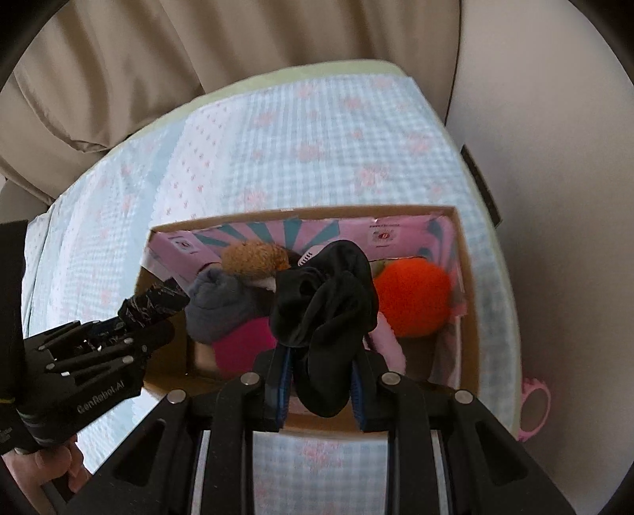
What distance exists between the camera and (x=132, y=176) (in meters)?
0.430

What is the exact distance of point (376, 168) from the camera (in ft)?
0.958

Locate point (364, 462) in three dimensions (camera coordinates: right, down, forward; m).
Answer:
(0.047, 0.191, 0.184)

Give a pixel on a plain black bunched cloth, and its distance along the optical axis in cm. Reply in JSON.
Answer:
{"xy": [325, 309], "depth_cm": 9.9}

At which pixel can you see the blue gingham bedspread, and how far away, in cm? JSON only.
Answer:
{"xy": [317, 150], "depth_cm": 32.3}

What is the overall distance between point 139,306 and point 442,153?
1.289 ft

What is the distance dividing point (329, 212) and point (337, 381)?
13.1cm

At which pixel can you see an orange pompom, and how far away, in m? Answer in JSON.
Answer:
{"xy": [412, 300], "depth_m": 0.176}

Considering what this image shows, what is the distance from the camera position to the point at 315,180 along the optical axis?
30.4 centimetres

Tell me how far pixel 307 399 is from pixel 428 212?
15.6 cm

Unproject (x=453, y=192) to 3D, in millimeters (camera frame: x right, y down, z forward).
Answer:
(169, -97, 258)

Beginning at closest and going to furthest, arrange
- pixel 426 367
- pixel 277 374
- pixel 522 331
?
1. pixel 277 374
2. pixel 426 367
3. pixel 522 331

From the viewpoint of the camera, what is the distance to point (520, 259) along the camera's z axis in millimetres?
354

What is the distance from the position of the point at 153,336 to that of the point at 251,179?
0.862ft

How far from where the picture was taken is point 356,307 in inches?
3.87

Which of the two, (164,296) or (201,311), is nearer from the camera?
(164,296)

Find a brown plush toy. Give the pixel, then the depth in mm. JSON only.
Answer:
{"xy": [253, 258], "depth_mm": 219}

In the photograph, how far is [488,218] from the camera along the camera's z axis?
0.244m

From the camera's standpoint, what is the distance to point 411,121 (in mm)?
314

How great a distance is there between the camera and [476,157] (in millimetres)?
445

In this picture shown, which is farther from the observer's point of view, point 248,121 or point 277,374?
point 248,121

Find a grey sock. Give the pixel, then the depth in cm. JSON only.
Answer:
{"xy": [214, 300], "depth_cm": 20.5}

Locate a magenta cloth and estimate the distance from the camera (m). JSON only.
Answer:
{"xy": [241, 340], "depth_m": 0.194}
